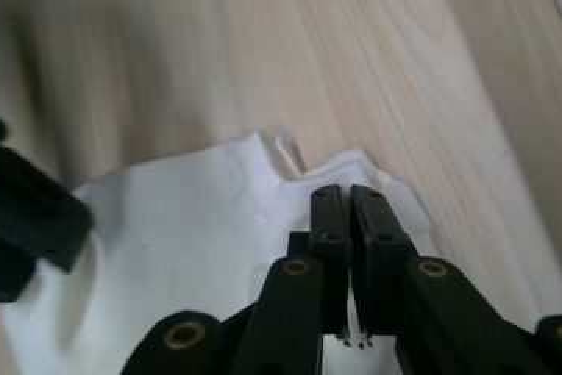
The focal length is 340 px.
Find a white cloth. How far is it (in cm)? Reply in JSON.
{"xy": [199, 211], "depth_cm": 13.9}
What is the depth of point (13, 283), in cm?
11.5
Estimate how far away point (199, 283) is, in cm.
13.4
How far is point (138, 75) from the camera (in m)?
0.159
